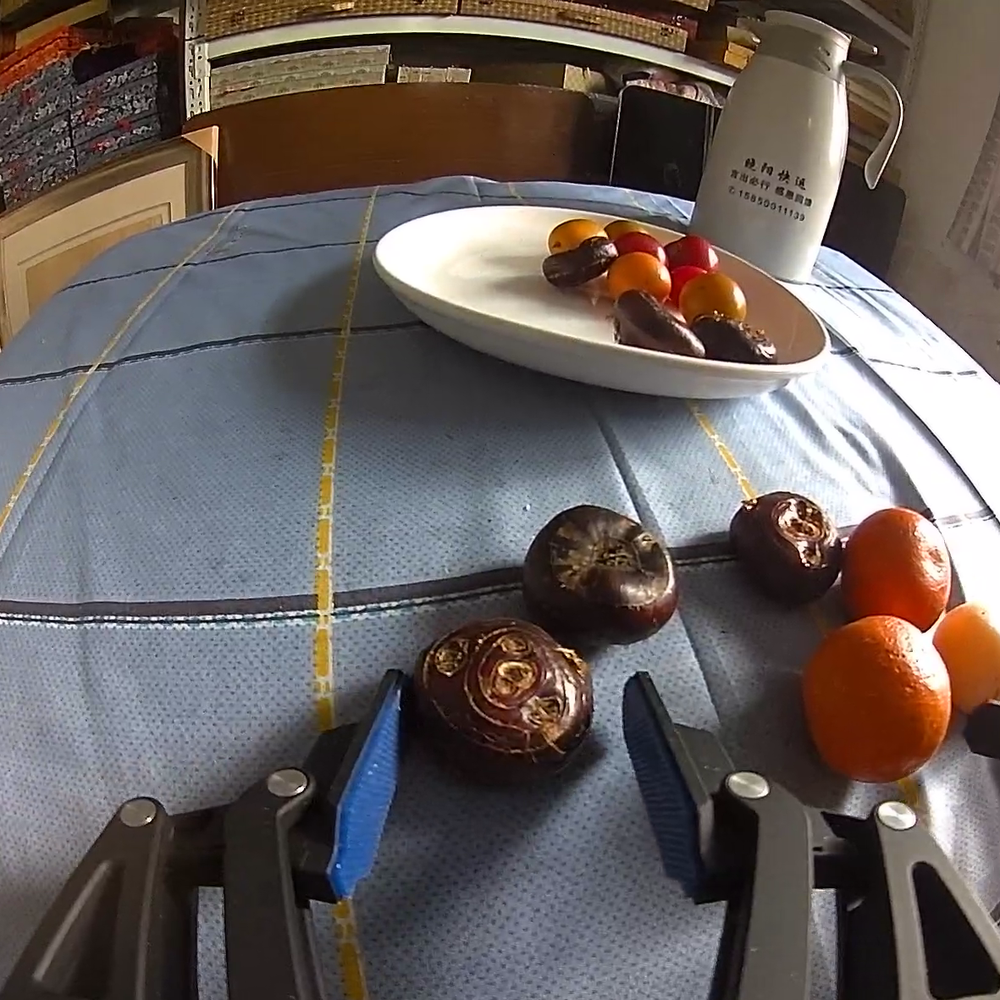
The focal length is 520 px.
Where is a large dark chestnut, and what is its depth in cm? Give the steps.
Pixel: (598, 575)
Edges: (523, 570), (674, 577)
Size in pixels = sqrt((674 - 523)**2 + (577 - 570)**2) = 151 px
Real size ~ 4.0 cm
Distance = focal length * real size / size in pixels = 520 * 4.0 / 151 = 13.8 cm
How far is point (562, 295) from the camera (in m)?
0.274
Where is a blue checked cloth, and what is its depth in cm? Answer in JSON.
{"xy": [85, 621], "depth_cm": 12.4}
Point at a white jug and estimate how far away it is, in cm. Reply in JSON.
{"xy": [776, 158], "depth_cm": 32.5}
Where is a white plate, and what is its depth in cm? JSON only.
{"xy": [466, 269], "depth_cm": 28.1}
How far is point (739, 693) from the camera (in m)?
0.136
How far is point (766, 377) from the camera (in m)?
0.184
